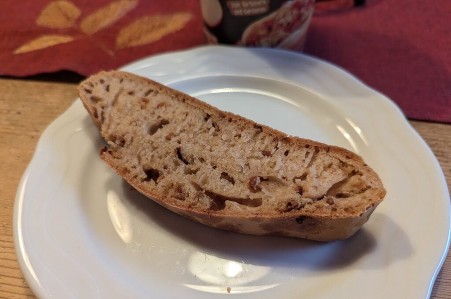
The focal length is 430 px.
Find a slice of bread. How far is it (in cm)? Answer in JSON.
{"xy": [227, 164], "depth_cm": 18.9}
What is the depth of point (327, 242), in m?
0.182
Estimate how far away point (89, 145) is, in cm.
21.2
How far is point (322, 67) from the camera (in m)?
0.238
